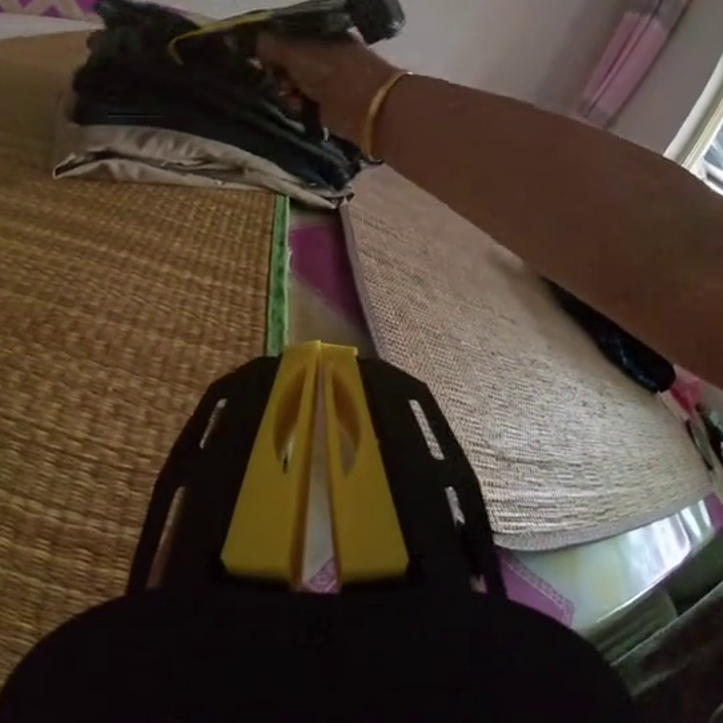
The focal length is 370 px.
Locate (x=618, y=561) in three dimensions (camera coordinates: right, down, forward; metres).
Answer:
(0.295, 0.227, 0.342)

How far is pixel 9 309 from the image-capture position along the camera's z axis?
0.17 metres

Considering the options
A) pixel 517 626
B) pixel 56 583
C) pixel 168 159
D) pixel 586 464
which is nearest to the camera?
pixel 517 626

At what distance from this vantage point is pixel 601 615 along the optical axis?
10.97 inches

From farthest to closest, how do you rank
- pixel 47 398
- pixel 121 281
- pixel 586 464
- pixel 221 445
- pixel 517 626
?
pixel 586 464, pixel 121 281, pixel 47 398, pixel 221 445, pixel 517 626

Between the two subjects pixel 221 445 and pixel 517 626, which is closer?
pixel 517 626

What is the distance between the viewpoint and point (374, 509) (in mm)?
73

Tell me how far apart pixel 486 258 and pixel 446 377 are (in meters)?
0.50

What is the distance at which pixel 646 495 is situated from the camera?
18.30 inches

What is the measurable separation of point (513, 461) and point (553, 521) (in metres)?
0.07

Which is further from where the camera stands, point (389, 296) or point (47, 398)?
point (389, 296)

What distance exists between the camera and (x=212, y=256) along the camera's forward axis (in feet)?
1.02

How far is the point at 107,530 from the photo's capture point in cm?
13.8

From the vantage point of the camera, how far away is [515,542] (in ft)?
0.91

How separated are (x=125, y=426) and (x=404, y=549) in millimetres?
172

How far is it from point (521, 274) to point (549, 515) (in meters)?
0.66

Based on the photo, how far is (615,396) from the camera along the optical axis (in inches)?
26.02

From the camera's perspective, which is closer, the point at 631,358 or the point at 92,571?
the point at 92,571

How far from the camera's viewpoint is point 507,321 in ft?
1.97

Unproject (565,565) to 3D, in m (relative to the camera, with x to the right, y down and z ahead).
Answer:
(0.194, 0.191, 0.301)

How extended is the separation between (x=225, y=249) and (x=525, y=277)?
0.75 meters

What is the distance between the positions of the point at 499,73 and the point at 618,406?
2126mm

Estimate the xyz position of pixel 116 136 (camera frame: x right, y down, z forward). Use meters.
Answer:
(-0.237, -0.219, 0.279)
